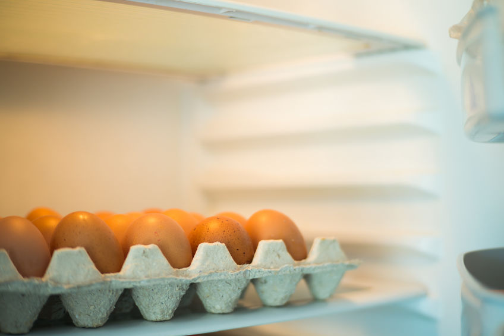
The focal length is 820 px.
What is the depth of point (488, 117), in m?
0.47
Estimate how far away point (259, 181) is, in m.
0.76
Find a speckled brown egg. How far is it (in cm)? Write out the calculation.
Location: (90, 239)
Edges: (60, 221), (123, 261)
Apparent span = sqrt((123 - 60)**2 + (261 - 221)**2) = 75 px
Actual span ~ 4.9 cm
Depth = focal length * actual span / apparent span = 820 * 4.9 / 75 = 53.6 cm
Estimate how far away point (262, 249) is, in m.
0.56
